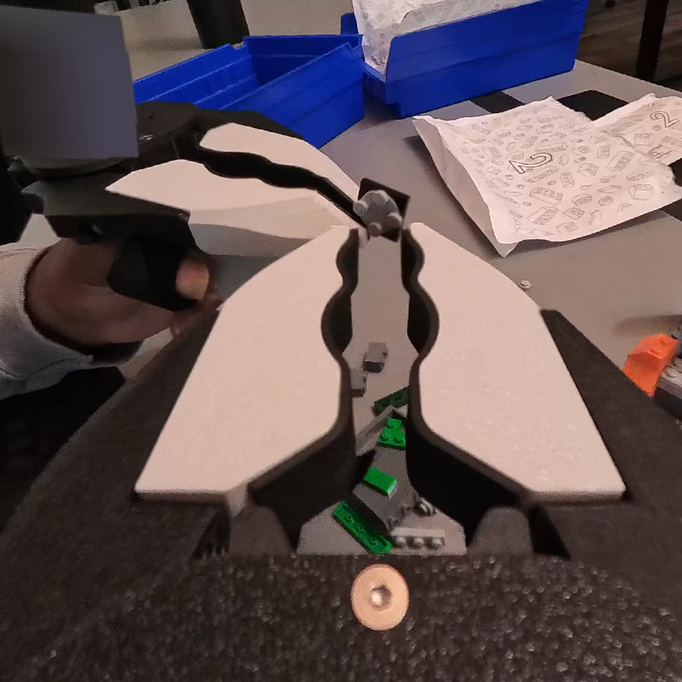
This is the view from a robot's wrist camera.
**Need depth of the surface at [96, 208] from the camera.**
15.8 cm

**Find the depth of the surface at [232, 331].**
9.3 cm

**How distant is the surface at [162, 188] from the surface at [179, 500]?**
12.5 cm

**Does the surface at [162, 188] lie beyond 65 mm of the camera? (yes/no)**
yes

